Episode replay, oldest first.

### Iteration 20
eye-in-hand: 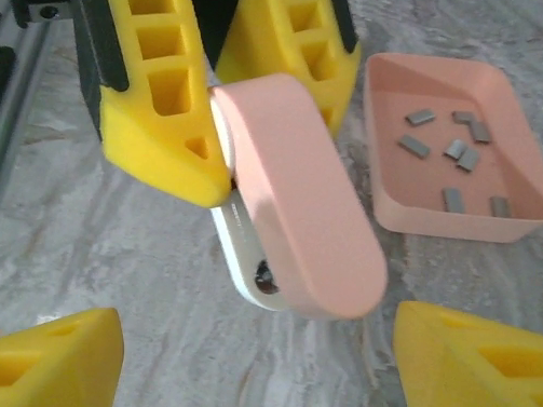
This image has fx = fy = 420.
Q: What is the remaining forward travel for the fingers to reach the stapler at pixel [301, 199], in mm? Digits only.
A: 13

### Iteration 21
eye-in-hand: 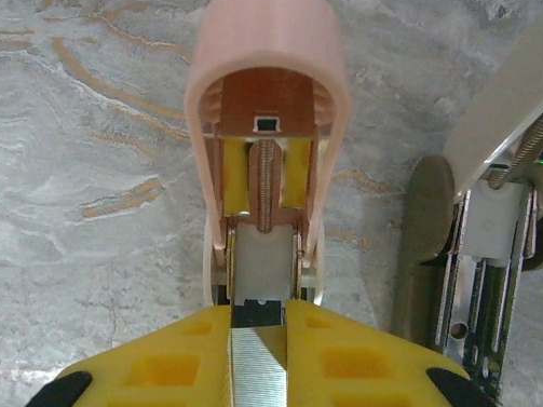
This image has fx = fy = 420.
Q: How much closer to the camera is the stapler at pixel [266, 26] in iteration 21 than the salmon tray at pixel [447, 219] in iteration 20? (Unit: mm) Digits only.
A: 249
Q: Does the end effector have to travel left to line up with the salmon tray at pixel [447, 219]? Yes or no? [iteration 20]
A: No.

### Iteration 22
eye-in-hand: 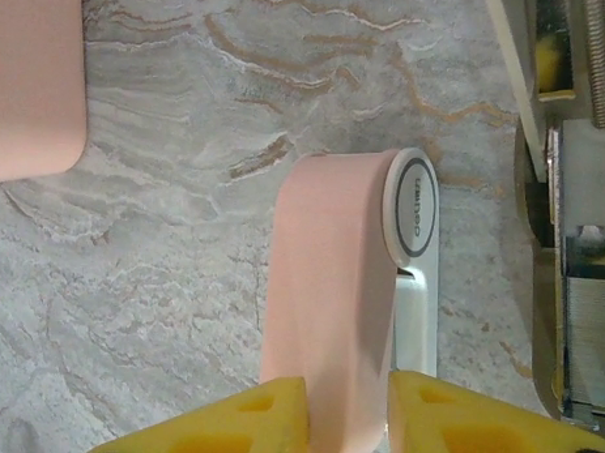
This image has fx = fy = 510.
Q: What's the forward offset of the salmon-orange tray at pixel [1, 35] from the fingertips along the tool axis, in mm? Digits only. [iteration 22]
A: 98
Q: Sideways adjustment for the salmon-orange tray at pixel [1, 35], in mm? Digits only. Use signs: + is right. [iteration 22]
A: -108
